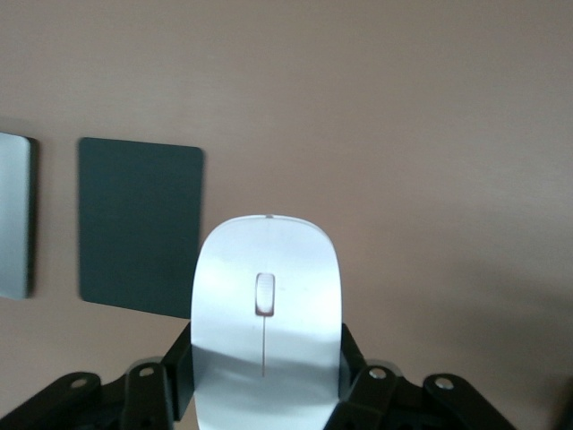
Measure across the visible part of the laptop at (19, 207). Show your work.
Physical size ~ 20.8 cm
Edge pixels: (19, 136), (19, 298)
Size in the image = 298 - 136 = 162 px
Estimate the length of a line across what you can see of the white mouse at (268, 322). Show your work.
Physical size ~ 5.6 cm
Edge pixels: (192, 322), (341, 322)
Size in the image = 341 - 192 = 149 px
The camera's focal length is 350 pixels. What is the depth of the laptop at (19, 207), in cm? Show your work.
Depth = focal length * physical size / size in the image = 350 * 20.8 / 162 = 44.9 cm
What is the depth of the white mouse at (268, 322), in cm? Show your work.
Depth = focal length * physical size / size in the image = 350 * 5.6 / 149 = 13.2 cm
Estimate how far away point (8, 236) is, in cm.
43.7
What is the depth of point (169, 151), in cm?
39.9
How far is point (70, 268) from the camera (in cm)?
44.2
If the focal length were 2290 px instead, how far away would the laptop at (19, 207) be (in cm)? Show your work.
Depth = focal length * physical size / size in the image = 2290 * 20.8 / 162 = 294.0 cm
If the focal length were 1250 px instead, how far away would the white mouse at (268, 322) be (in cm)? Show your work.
Depth = focal length * physical size / size in the image = 1250 * 5.6 / 149 = 47.0 cm
